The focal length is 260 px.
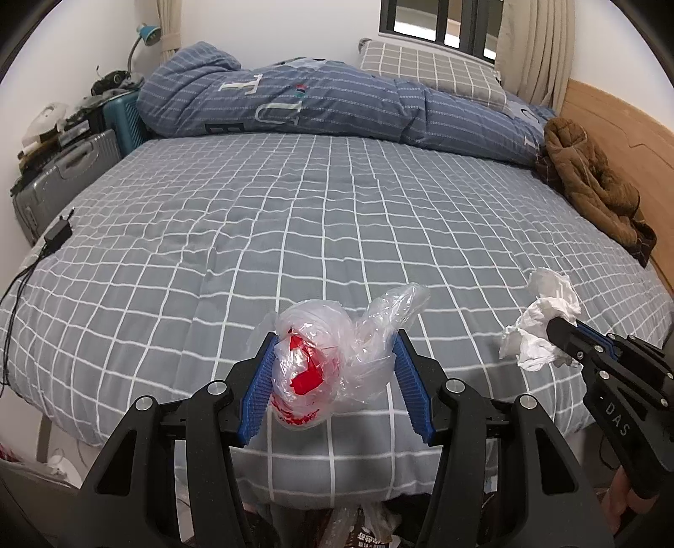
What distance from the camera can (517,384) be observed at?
18.8cm

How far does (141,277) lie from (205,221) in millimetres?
131

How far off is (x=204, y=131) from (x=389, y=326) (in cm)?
95.8

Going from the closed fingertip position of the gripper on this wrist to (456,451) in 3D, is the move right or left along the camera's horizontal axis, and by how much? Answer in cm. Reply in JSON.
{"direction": "right", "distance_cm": 3.1}

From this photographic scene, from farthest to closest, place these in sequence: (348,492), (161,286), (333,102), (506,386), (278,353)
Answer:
(333,102) > (161,286) > (506,386) > (348,492) > (278,353)

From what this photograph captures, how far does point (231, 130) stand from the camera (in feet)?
2.420

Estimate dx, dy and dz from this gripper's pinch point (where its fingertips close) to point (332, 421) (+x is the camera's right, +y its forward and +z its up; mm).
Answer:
(-1, 45, -75)

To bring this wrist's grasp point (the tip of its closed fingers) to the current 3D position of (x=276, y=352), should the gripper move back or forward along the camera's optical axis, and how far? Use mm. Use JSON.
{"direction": "back", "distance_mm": 28}

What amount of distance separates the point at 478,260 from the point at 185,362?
375 mm

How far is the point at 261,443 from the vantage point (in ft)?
0.526

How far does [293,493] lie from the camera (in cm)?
14.9

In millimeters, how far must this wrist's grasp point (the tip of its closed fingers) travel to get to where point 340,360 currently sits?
27

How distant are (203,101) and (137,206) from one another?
554 millimetres

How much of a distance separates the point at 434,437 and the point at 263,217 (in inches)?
13.90

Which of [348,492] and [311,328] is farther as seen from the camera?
[348,492]

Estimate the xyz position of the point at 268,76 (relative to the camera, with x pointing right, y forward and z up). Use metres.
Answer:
(-0.215, 0.635, 0.648)

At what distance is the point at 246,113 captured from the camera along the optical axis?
2.253 ft

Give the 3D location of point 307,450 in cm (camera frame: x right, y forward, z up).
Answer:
(-2.0, 16.2, -12.9)

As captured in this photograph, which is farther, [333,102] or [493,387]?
[333,102]

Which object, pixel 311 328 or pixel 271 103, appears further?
pixel 271 103

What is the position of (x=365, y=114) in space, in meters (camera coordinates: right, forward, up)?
(0.095, 0.672, 0.493)

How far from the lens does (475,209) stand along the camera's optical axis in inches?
17.64

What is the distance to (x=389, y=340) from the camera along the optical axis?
11.2cm

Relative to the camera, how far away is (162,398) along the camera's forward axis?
0.557ft

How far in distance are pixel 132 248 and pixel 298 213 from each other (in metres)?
0.258

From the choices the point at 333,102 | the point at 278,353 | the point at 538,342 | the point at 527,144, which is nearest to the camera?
the point at 278,353

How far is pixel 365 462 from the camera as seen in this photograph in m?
0.159
